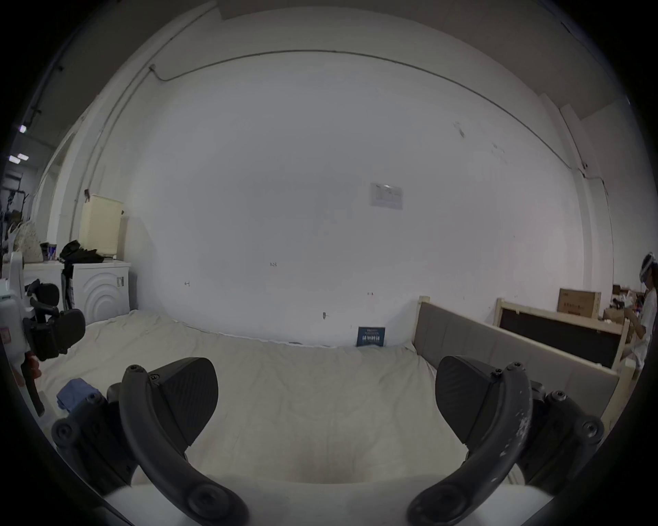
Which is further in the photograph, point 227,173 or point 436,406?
point 227,173

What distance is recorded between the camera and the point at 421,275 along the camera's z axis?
119.4 cm

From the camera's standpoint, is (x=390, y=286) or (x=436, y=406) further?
(x=390, y=286)

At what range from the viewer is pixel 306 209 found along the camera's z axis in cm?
116.6

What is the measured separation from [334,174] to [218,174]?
0.811 metres

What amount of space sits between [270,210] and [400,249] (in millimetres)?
853

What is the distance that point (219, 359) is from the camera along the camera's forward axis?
0.730 metres

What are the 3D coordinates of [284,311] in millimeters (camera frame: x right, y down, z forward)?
(-277, 297, 1156)

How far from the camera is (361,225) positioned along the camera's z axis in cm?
118.2

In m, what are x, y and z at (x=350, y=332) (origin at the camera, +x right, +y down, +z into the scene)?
(0.131, 0.430, 1.173)

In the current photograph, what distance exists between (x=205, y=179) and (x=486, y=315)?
94.27 inches

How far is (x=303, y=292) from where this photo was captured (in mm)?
1164

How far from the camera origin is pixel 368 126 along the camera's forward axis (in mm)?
1180

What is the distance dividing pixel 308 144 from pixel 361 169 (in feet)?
1.316

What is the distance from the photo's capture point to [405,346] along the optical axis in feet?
3.569

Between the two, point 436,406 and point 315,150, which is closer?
point 436,406

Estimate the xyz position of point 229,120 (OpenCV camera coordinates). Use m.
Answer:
(-0.787, -1.127, 1.125)

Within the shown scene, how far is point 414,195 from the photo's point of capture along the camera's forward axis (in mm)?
1195

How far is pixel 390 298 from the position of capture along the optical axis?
118.6 cm

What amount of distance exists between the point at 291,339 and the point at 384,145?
146.6 cm

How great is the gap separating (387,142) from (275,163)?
31.59 inches
